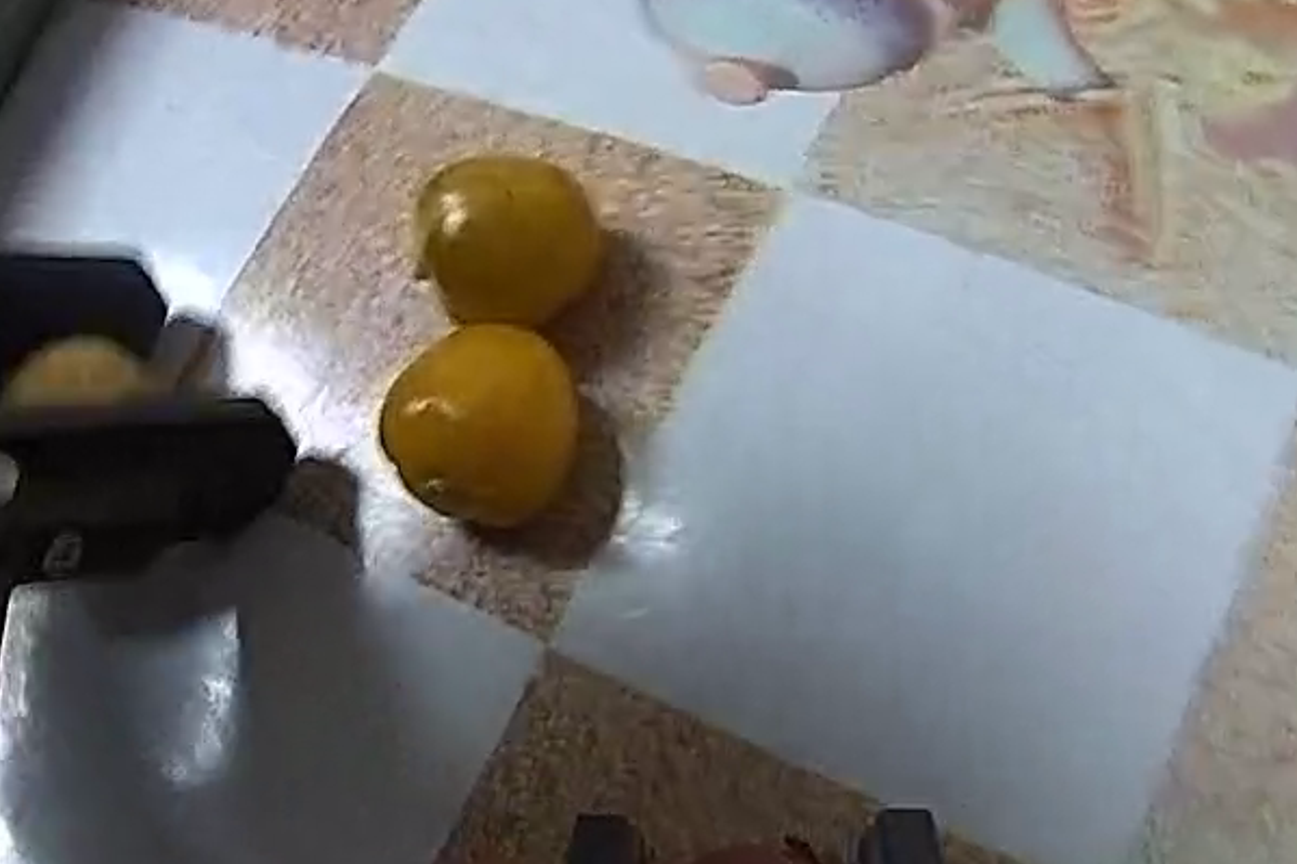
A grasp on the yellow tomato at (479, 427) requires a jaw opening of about 2 centimeters.
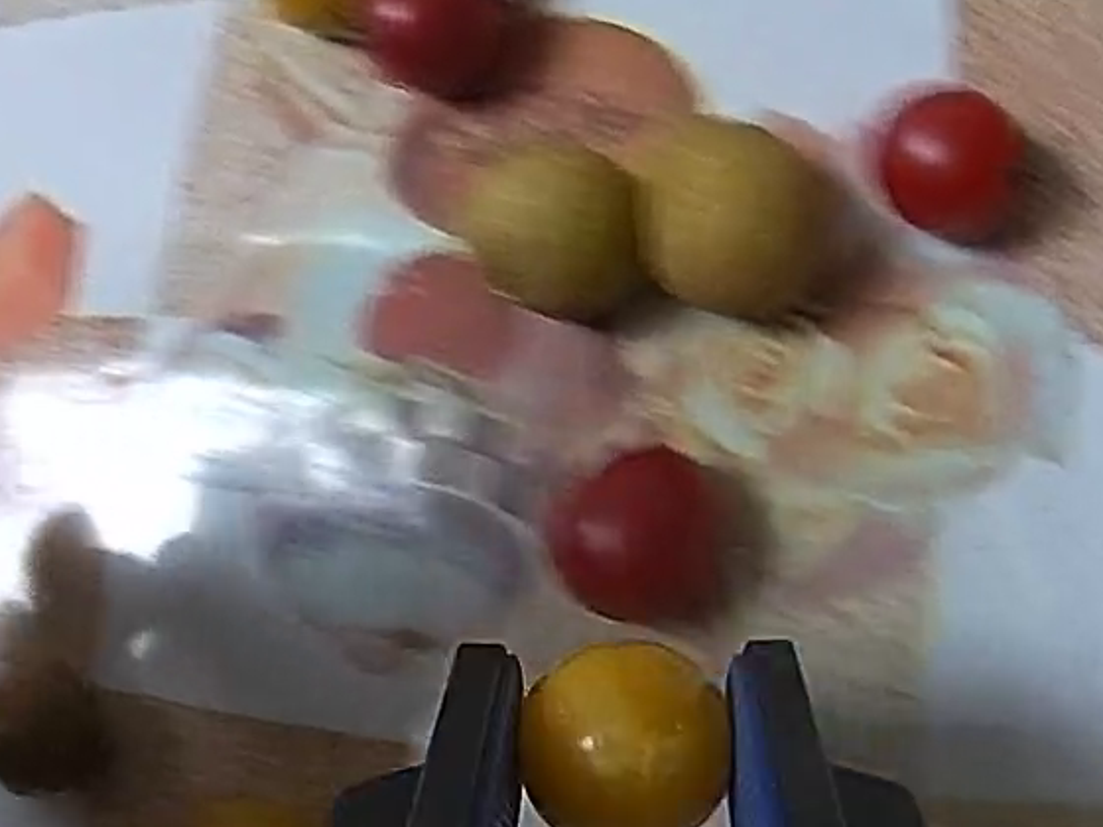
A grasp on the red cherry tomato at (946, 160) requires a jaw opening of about 2 centimeters.
